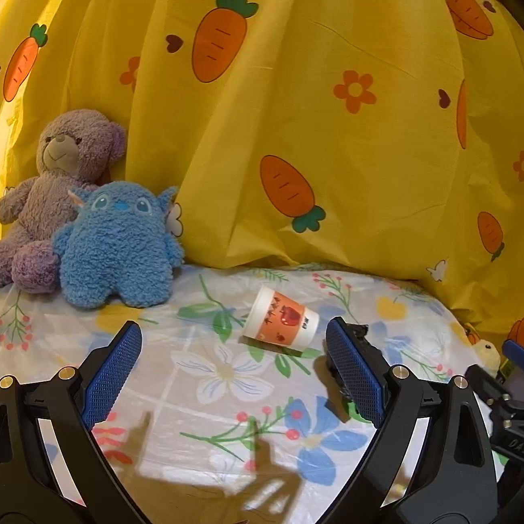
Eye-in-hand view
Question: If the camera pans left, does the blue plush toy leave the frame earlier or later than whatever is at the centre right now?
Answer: later

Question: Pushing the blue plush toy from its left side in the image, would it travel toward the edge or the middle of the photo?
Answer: the middle

